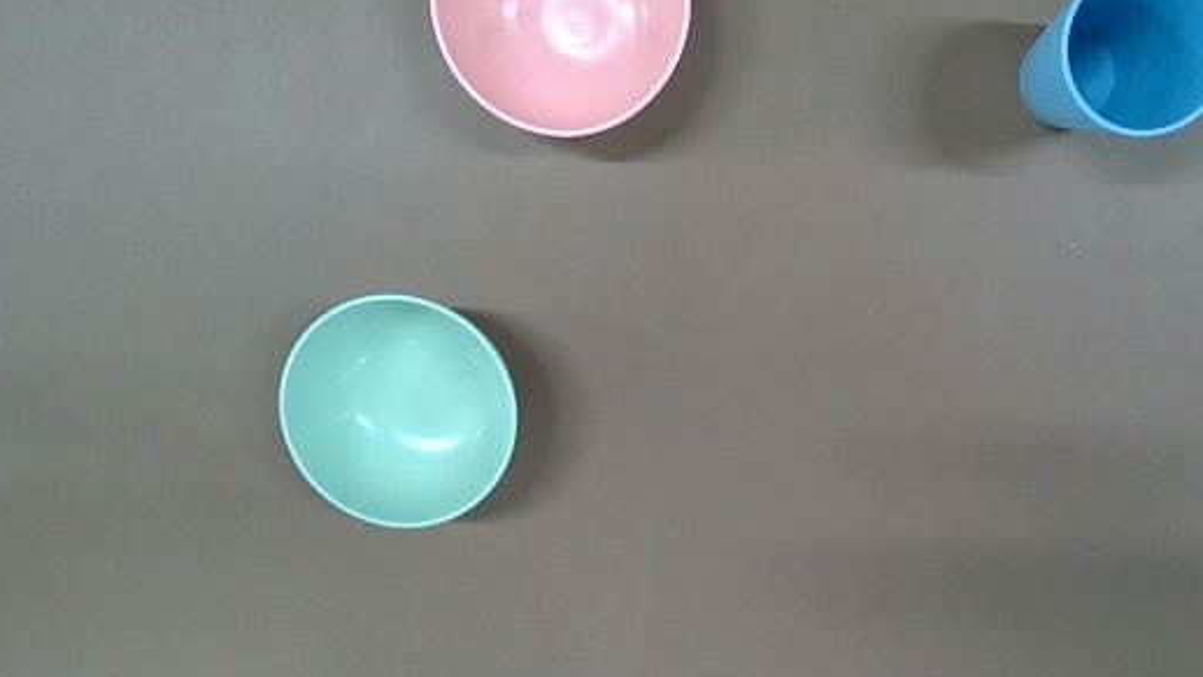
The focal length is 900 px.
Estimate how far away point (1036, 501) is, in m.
0.568
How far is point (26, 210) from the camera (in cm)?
54.0
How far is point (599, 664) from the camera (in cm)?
59.3
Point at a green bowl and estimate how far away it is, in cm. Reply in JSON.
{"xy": [396, 394], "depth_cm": 55.2}
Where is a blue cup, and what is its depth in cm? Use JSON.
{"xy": [1134, 61], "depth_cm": 49.3}
